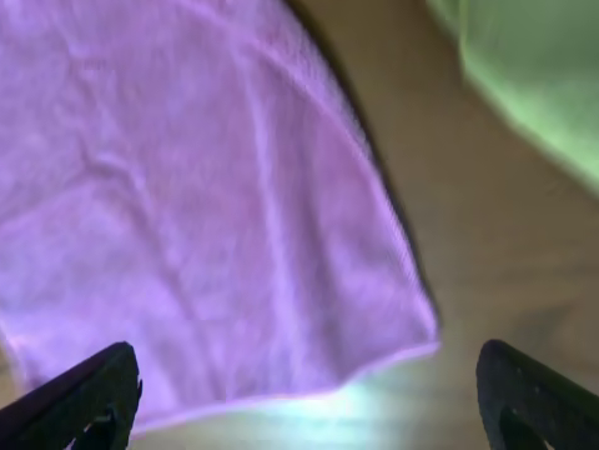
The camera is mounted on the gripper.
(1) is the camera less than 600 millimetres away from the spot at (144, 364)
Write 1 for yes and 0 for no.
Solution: 1
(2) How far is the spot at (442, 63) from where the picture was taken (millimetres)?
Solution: about 197 millimetres
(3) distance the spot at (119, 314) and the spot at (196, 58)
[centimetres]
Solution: about 17.1 centimetres
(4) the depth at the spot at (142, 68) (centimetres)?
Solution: about 23.1 centimetres
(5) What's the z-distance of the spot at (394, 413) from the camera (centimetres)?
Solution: about 24.3 centimetres
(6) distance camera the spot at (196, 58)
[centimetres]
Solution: about 22.3 centimetres
